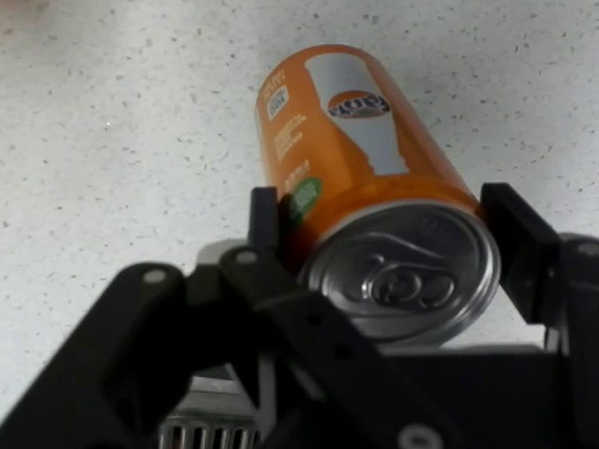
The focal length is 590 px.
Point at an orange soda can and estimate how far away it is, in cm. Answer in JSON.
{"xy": [387, 243], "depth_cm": 14.6}
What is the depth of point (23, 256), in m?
0.29
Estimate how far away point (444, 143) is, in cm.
29.6
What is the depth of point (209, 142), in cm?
27.4
